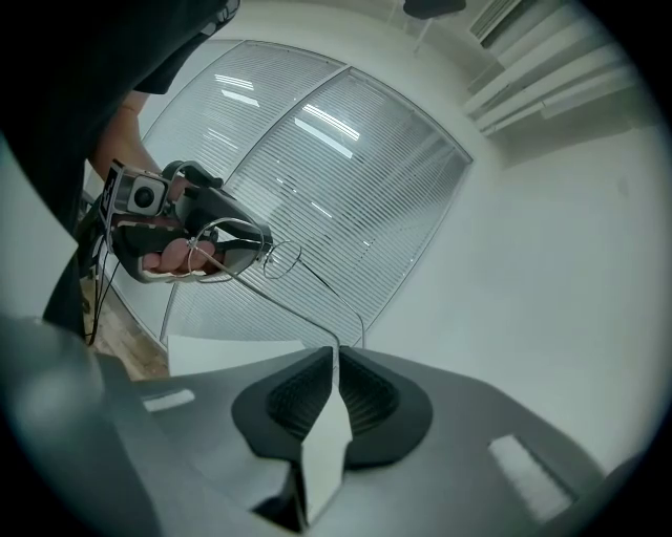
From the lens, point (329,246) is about 0.739 m away.
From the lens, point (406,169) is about 0.712 m away.
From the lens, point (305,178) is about 0.688 m away.
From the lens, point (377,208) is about 0.733 m away.
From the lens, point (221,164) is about 0.630 m away.
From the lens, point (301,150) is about 0.663 m away.
